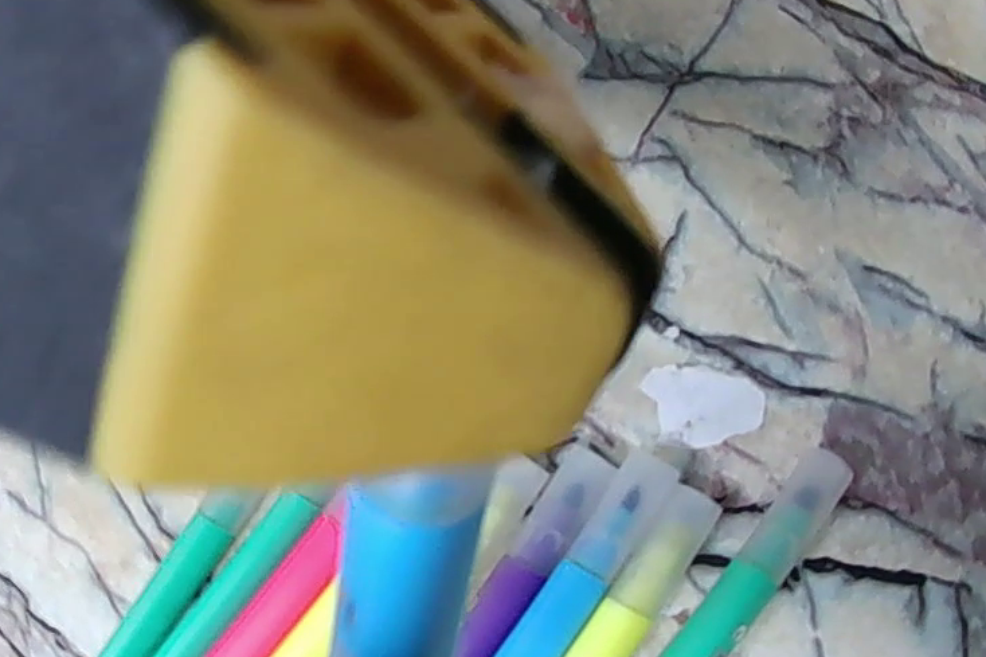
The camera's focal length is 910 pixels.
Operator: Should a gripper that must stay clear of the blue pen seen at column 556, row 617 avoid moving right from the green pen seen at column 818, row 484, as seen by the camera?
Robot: no
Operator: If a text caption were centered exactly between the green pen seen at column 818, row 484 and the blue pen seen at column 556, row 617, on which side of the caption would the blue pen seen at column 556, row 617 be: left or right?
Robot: left
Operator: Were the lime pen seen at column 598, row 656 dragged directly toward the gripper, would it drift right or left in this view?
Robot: left
